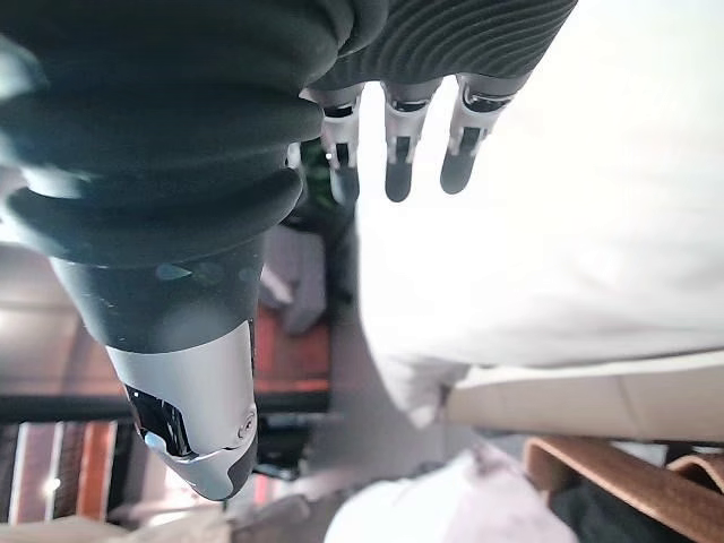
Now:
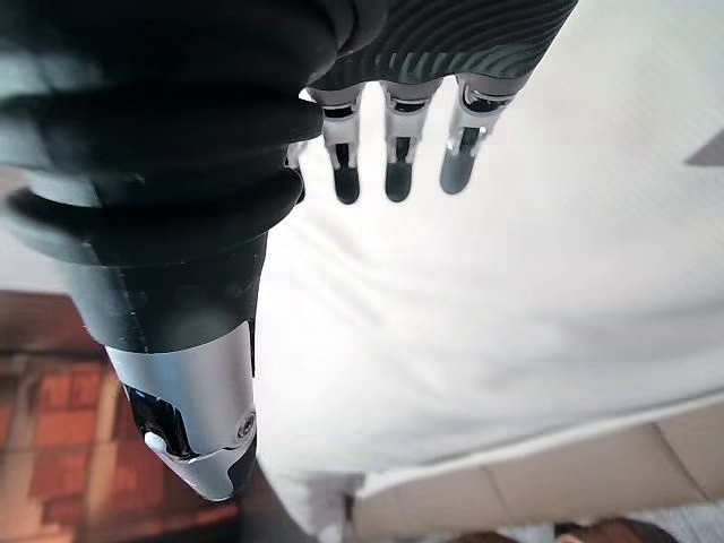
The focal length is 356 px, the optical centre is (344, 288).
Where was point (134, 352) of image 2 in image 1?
on the gripper
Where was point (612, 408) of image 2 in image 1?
out of view
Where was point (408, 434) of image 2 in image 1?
[539, 334]
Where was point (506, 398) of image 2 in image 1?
[683, 308]
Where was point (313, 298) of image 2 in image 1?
hidden
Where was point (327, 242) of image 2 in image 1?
hidden
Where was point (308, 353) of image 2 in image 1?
[434, 244]
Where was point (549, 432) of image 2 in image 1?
[719, 352]
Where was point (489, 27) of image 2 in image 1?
on the gripper
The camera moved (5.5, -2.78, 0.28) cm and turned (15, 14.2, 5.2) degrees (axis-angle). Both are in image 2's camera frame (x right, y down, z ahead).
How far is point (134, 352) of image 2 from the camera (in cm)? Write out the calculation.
Same point in image 1: it moves with the camera, so can't triangulate
Depth by eye ~ 6.4 cm
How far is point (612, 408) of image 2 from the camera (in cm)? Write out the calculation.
Same point in image 1: out of view, so can't triangulate
Depth by eye ~ 33.3 cm
